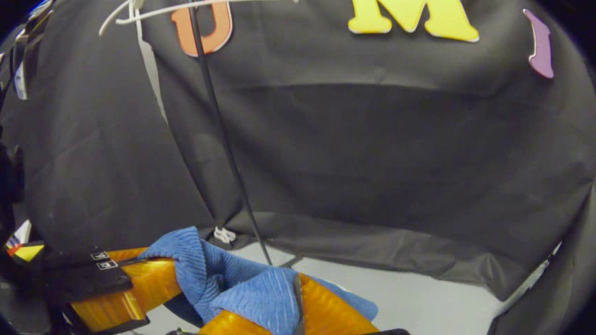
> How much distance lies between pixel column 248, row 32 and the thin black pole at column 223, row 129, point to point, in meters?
About 0.378 m, straight-line.
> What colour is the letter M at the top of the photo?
The letter M is yellow.
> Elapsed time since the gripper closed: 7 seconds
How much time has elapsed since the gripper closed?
The elapsed time since the gripper closed is 7 seconds.
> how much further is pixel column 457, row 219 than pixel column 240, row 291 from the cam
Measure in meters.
Pixel column 457, row 219 sits 0.574 m further back.
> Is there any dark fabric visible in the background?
Yes, dark fabric is visible in the background.
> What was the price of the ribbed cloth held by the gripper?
The photo cannot show that.
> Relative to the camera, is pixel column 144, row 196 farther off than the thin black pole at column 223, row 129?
Yes
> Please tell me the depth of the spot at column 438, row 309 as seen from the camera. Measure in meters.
It's about 0.611 m away.
